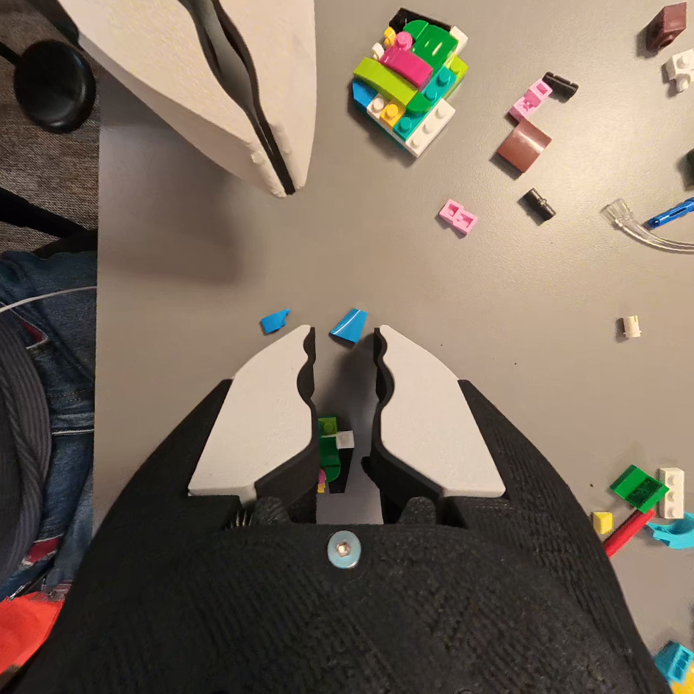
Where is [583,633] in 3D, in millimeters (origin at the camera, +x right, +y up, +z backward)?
(33, -40, -41)

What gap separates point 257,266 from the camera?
153mm

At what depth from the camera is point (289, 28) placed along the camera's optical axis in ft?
0.240

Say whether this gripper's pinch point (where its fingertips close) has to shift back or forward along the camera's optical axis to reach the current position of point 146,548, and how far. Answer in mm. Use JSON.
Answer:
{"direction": "back", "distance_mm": 91}

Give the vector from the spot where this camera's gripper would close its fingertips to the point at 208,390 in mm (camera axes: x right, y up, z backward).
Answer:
(-76, -32, -17)

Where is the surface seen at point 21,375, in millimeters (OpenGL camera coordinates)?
(-286, -25, -256)

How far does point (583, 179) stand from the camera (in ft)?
0.437

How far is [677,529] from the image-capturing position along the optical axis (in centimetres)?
14.1

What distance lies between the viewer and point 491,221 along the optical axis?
0.139m

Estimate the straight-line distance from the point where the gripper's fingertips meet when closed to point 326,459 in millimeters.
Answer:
67

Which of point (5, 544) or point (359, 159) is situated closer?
point (359, 159)

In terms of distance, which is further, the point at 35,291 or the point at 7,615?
the point at 7,615

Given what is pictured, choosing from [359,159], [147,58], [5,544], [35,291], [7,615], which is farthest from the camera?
[7,615]

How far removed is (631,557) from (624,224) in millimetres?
164

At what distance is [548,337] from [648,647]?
0.564 ft

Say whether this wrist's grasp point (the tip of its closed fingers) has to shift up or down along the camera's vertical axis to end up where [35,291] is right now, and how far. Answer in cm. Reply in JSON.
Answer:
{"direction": "up", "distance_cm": 4.9}

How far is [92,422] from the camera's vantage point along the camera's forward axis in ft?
0.955

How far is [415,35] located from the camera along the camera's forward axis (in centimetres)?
12.5

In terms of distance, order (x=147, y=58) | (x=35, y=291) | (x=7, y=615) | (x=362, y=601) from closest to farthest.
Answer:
(x=362, y=601) → (x=147, y=58) → (x=35, y=291) → (x=7, y=615)

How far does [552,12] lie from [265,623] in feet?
0.752

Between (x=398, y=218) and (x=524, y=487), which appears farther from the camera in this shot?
(x=398, y=218)

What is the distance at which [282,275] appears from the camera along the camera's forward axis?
0.498ft

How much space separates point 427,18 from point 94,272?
14.27 inches

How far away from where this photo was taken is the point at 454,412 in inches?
3.23

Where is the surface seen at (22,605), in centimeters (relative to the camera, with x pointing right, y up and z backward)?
(-110.8, -88.2, -99.4)

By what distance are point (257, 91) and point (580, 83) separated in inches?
5.75

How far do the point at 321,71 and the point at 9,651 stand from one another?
1773 millimetres
